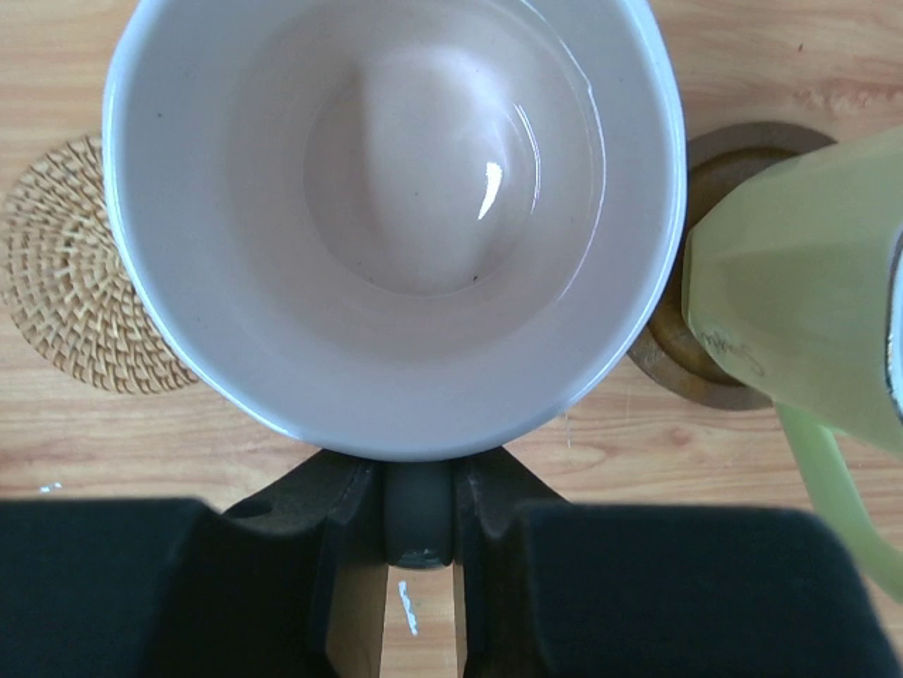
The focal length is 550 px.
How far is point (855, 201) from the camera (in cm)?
11.2
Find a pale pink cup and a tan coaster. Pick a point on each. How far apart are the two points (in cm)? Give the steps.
Pale pink cup: at (409, 198), depth ~ 13.0 cm
Tan coaster: at (71, 269), depth ~ 20.3 cm
Gap across the image ~ 13.2 cm
Depth gap = 20.3 - 13.0 = 7.3 cm
Distance = sqrt(gap across the image**2 + depth gap**2) = sqrt(13.2**2 + 7.3**2) = 15.1 cm
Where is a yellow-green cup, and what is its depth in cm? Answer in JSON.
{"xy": [804, 269], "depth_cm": 12.1}
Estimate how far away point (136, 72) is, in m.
0.079
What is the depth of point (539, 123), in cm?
11.7
